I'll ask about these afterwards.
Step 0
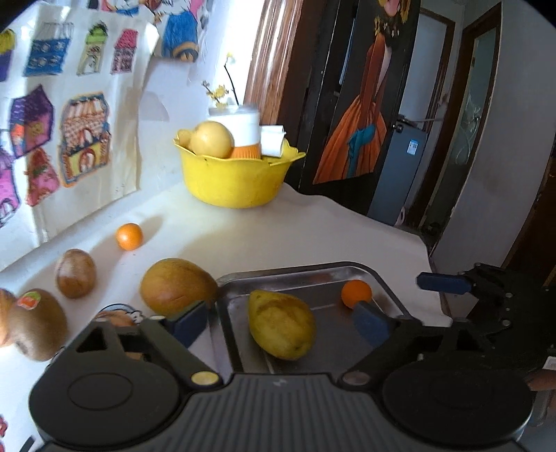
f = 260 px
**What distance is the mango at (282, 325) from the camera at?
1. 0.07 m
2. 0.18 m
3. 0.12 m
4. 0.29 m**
2

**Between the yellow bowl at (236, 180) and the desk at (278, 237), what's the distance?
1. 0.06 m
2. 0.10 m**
2

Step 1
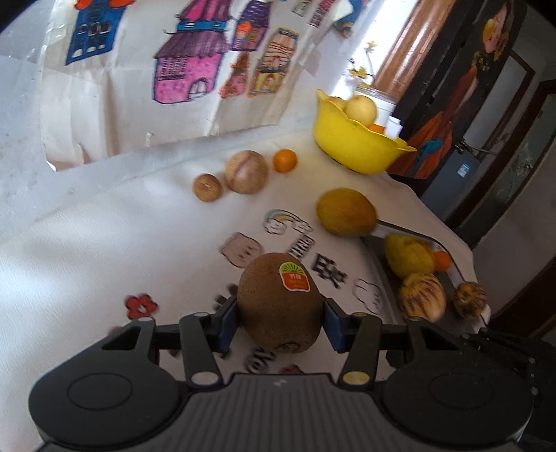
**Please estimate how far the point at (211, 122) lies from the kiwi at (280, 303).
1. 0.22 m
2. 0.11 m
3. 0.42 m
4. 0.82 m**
1

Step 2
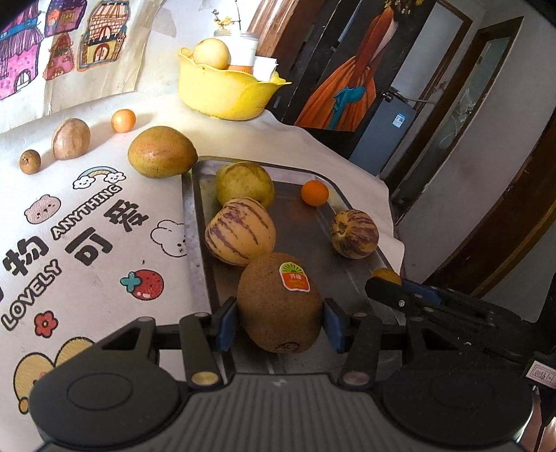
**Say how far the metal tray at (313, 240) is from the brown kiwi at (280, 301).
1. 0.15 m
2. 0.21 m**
1

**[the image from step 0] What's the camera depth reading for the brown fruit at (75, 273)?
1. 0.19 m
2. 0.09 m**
1

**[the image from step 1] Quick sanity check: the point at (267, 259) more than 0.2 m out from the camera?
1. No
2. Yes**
1

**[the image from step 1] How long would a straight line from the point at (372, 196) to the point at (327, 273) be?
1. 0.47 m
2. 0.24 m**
2

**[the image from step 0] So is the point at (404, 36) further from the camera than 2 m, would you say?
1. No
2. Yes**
1

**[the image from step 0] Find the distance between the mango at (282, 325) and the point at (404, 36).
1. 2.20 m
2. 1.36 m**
2

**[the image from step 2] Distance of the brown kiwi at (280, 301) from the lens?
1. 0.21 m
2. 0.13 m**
2

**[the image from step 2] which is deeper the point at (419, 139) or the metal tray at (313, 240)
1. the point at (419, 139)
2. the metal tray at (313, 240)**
1

